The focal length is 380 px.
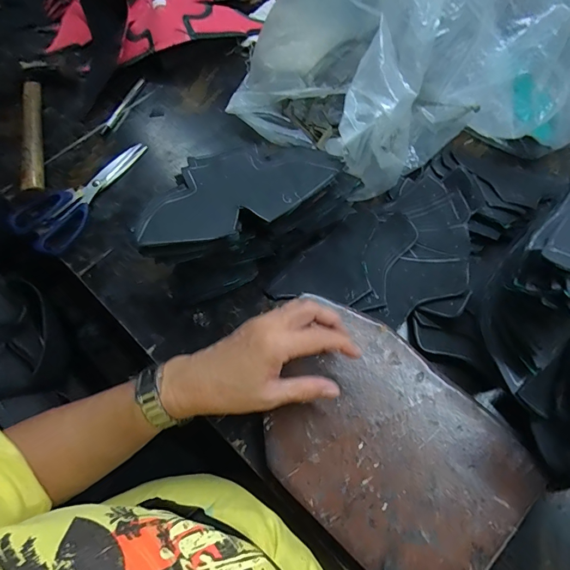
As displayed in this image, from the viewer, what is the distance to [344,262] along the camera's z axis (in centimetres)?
41.5

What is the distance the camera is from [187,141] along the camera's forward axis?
20.47 inches

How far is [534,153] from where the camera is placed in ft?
1.56

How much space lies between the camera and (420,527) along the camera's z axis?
12.33 inches

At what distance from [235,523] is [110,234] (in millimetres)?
353

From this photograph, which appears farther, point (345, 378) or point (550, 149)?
point (550, 149)

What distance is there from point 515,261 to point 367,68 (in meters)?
0.22

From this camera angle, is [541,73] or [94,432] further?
[541,73]

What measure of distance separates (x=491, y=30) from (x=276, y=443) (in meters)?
0.45

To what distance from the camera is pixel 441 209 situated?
1.329 ft

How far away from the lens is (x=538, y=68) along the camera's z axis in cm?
35.8

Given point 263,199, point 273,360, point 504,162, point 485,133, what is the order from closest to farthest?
point 273,360, point 263,199, point 485,133, point 504,162

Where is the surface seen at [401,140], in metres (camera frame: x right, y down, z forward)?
(0.130, -0.161, 0.420)

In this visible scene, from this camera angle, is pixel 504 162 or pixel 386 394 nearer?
pixel 386 394

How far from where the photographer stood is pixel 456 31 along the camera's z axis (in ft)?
1.17

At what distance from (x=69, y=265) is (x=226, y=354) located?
0.27 metres

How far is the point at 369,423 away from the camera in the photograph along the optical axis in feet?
1.14

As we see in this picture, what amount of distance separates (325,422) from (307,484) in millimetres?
54

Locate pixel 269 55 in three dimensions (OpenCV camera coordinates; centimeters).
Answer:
(-1.9, -27.7, 45.2)

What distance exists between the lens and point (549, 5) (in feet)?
1.16

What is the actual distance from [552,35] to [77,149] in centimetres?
57.7

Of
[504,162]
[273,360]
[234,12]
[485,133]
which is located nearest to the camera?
[273,360]

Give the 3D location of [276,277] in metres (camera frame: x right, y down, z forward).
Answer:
(-0.010, -0.008, 0.427)
